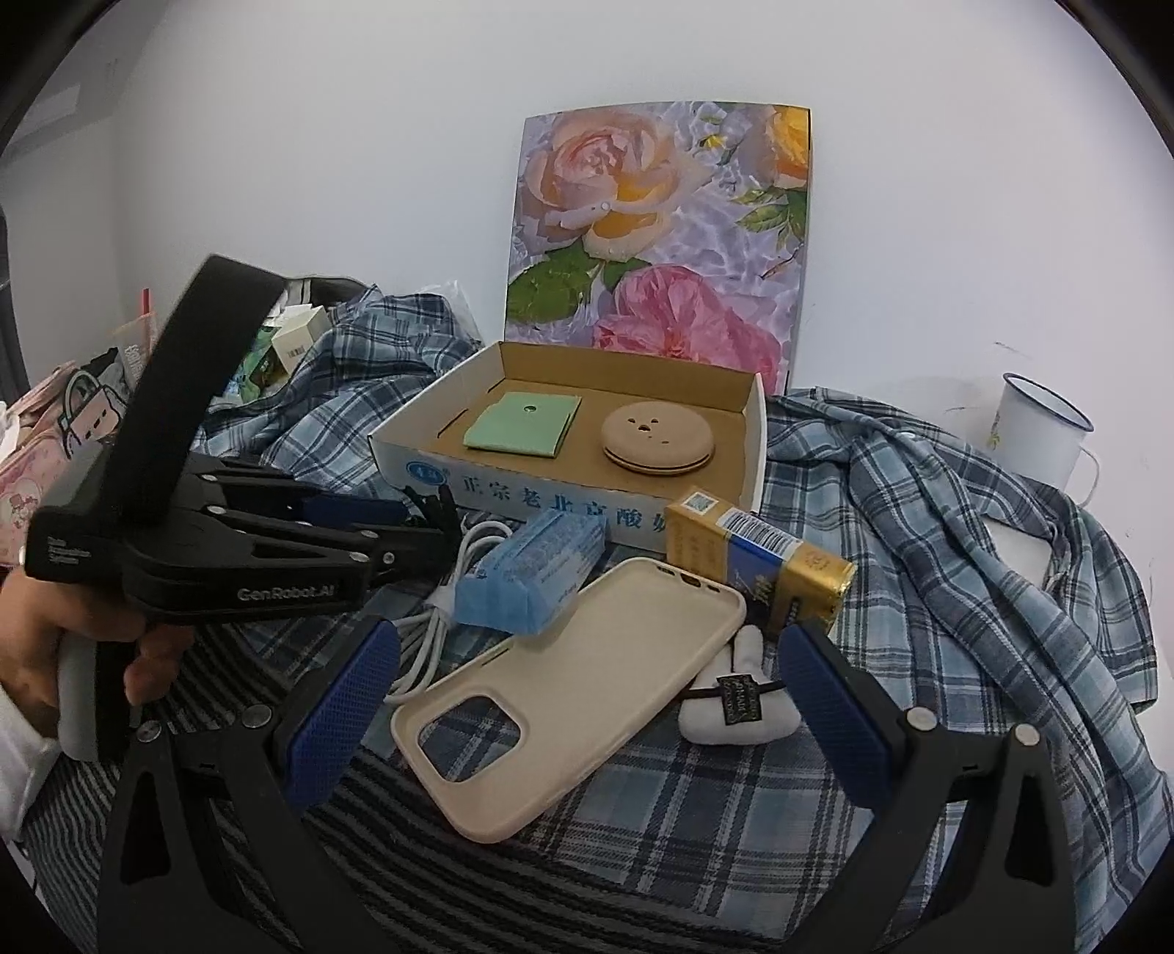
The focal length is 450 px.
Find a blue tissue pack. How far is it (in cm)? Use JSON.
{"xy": [536, 573], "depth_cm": 18.7}
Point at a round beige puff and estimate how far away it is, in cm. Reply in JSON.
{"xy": [657, 439], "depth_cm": 30.7}
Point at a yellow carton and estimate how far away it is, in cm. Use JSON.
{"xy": [756, 566], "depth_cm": 16.8}
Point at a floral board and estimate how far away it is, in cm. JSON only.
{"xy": [661, 235], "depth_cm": 36.3}
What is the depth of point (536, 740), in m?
0.140
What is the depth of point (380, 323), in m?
0.451
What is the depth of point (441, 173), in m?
0.457
